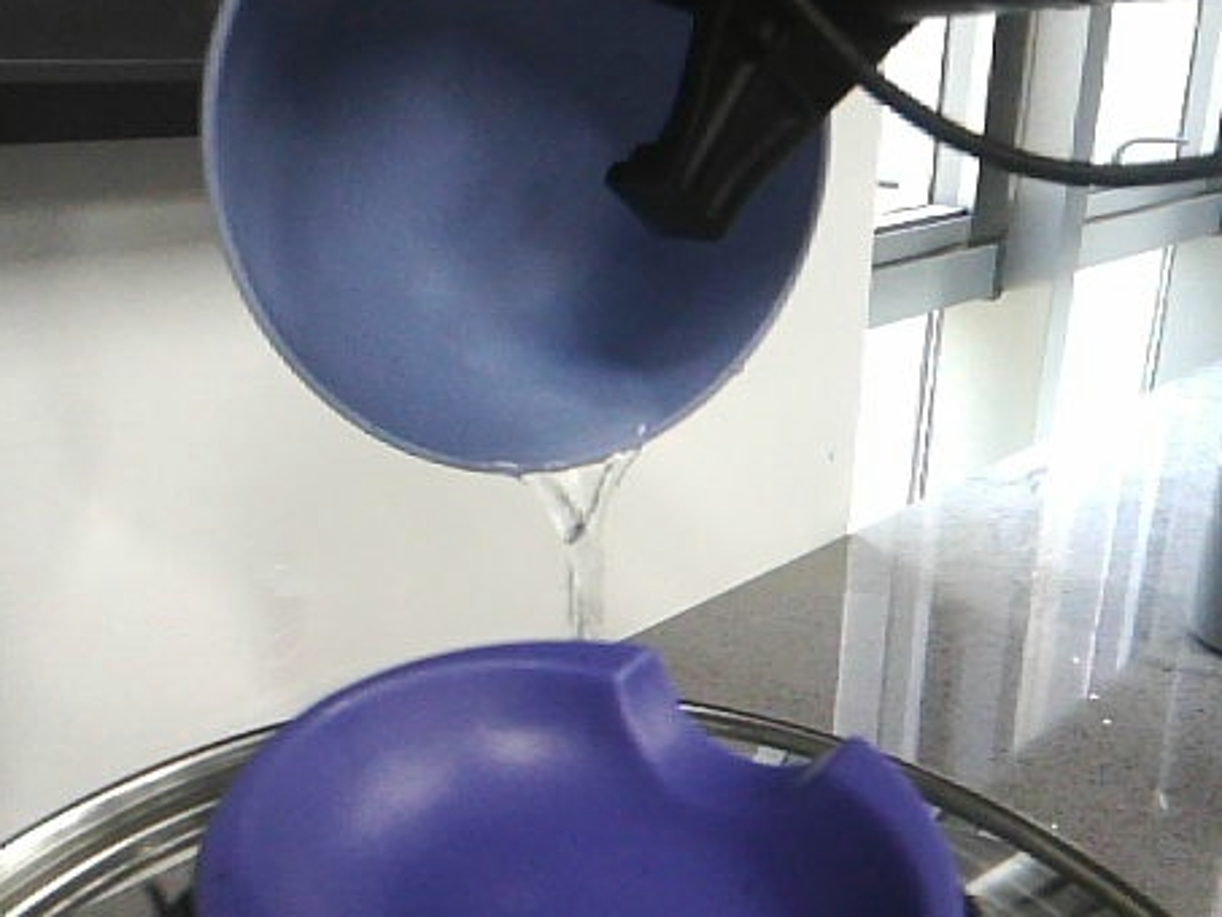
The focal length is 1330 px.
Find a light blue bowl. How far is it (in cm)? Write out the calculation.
Location: (411, 144)
Opposite edges: (222, 230), (807, 230)
Size in pixels = 807 − 222 = 585 px
Real size ≈ 13.9 cm
Distance from the camera = focal length × real size ÷ size in pixels = 1330 × 13.9 ÷ 585 = 31.6 cm
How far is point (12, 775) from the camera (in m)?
0.505
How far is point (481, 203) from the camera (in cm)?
34.2
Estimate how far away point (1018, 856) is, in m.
0.179
